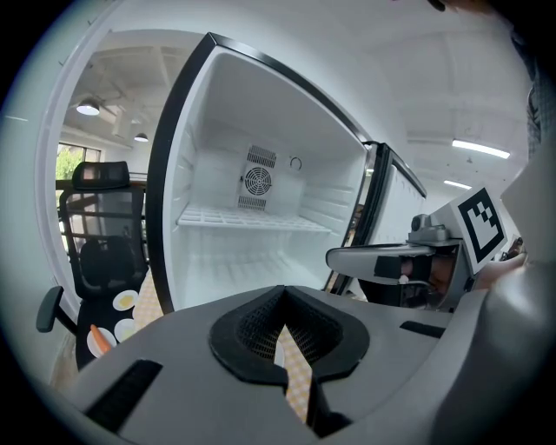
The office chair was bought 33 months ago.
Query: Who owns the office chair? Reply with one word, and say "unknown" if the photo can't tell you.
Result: Unknown
Query: Range to the fridge located at (x=261, y=201)?
Result: 40.3cm
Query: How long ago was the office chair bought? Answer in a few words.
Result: 33 months ago
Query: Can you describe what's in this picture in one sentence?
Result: A wide-angle view past a gripper shows an open, empty white fridge with a black-edged frame, a black office chair to the left and another robotic-looking device with a black-and-white marker to the right.
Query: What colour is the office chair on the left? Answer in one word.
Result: Black
